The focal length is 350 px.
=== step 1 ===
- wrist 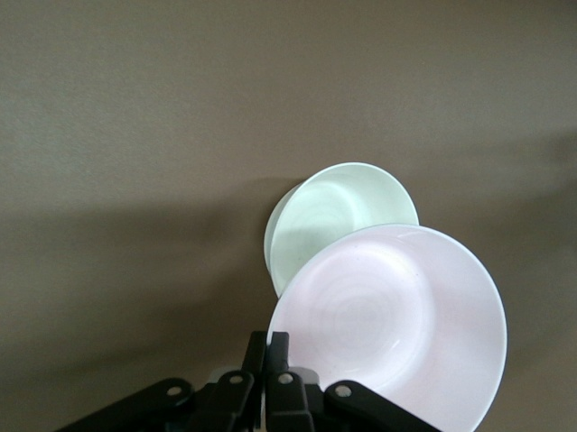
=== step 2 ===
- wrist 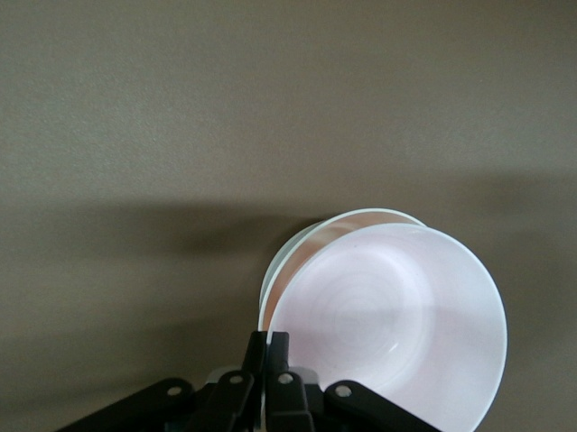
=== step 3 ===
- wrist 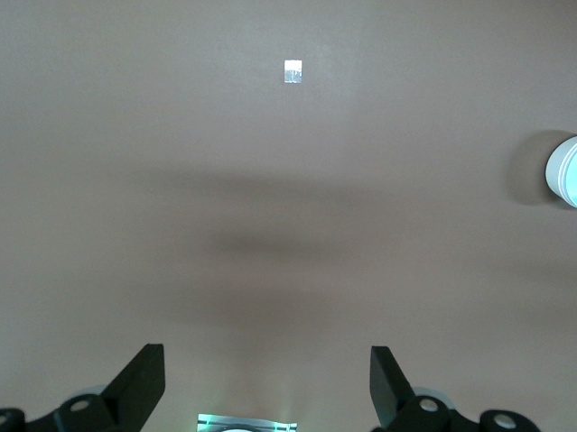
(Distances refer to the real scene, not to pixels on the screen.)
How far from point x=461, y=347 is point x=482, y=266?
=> About 168 mm.
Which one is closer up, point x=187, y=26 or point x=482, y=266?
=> Point x=187, y=26.
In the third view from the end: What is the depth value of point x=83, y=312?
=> About 218 mm.
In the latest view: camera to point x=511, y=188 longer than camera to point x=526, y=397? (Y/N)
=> N.
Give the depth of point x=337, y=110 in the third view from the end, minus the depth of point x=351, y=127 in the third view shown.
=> -253 mm.
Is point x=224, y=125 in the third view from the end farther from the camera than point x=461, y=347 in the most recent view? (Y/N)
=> N.
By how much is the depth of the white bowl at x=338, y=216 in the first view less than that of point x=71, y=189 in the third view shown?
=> 279 mm.
